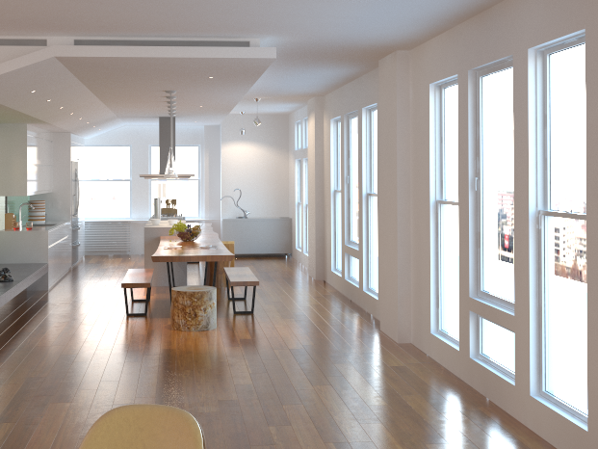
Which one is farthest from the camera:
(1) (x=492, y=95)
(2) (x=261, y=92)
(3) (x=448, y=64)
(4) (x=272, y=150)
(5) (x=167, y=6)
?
(4) (x=272, y=150)

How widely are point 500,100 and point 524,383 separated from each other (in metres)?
1.90

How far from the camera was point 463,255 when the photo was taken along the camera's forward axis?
6544 mm

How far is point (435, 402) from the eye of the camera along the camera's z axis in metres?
6.01

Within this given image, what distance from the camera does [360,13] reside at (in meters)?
6.02

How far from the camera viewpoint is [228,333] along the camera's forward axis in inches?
333

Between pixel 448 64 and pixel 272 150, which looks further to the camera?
pixel 272 150

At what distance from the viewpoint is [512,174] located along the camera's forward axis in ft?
18.9

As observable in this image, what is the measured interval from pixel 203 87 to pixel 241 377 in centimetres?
377

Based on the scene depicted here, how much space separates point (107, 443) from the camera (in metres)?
3.06

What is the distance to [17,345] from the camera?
25.7ft

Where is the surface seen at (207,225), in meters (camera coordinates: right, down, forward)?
(-1.53, 0.02, 14.25)

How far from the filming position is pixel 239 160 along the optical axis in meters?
16.3

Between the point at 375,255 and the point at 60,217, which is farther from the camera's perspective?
the point at 60,217

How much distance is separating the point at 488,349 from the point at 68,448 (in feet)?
9.96

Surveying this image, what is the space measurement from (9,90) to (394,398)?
4.32 m

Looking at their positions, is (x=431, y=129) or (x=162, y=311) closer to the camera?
(x=431, y=129)

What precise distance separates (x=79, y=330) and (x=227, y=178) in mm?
8040

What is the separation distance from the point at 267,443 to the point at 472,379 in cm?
200

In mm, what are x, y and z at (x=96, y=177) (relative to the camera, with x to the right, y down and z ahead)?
(-3989, -918, 16645)

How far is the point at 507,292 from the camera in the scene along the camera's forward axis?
591 cm

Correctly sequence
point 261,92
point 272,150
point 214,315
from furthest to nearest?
point 272,150, point 261,92, point 214,315

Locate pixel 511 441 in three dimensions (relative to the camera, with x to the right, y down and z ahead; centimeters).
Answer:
(124, 126, 516)
